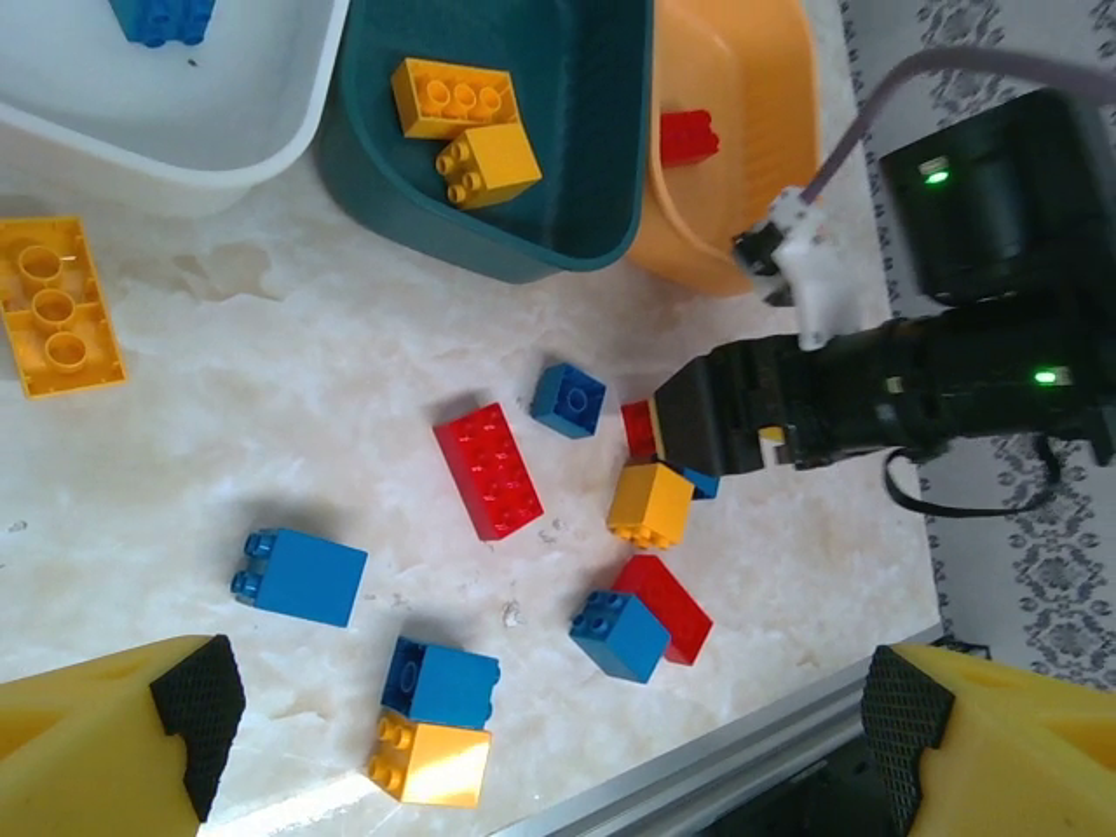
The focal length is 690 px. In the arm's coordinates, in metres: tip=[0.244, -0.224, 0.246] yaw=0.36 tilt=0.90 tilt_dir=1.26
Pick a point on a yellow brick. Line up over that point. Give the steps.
Yellow brick: at (61, 306)
Spot straight below the gripper: (193, 602)
Offset right in the image ~ -0.058 m
Offset up in the image ~ 0.106 m
Image right, in the arm's axes = (cos(yaw), sin(yaw)) = (cos(0.36), sin(0.36)) = (0.936, 0.352)
Image up, in the arm's axes = (-sin(yaw), cos(yaw)) = (-0.352, 0.936)
Move = offset right * image right + offset up * image up = -0.058 * (0.936, 0.352) + 0.106 * (-0.352, 0.936) = (-0.092, 0.079) m
New position = tip + move = (0.244, -0.224) + (-0.092, 0.079) = (0.152, -0.145) m
Length of the move = sqrt((-0.092)**2 + 0.079**2) = 0.121 m
Lined up already (within 0.02 m)? 0.121 >= 0.02, so no
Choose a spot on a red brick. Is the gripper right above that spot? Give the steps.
Red brick: at (689, 136)
Spot straight below the gripper: (193, 602)
Offset right in the image ~ 0.270 m
Offset up in the image ~ 0.303 m
Image right, in the arm's axes = (cos(yaw), sin(yaw)) = (cos(0.36), sin(0.36)) = (0.936, 0.352)
Image up, in the arm's axes = (-sin(yaw), cos(yaw)) = (-0.352, 0.936)
Move = offset right * image right + offset up * image up = 0.270 * (0.936, 0.352) + 0.303 * (-0.352, 0.936) = (0.146, 0.379) m
New position = tip + move = (0.244, -0.224) + (0.146, 0.379) = (0.390, 0.155) m
Length of the move = sqrt(0.146**2 + 0.379**2) = 0.406 m
Lined up (within 0.02 m)? 0.406 >= 0.02, so no
